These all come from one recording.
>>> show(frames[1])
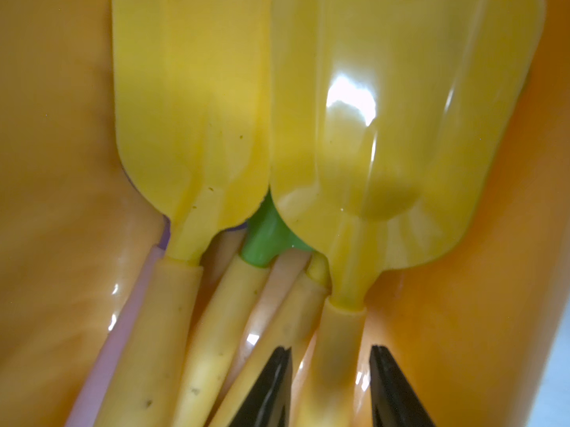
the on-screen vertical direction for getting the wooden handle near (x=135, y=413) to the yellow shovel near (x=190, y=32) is up
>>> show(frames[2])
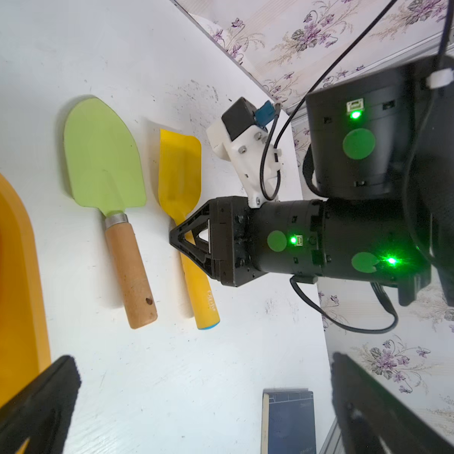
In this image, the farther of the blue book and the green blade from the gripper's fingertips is the blue book.
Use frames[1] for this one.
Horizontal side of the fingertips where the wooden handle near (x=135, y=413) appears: left
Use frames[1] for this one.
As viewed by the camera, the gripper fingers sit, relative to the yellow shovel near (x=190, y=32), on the right.
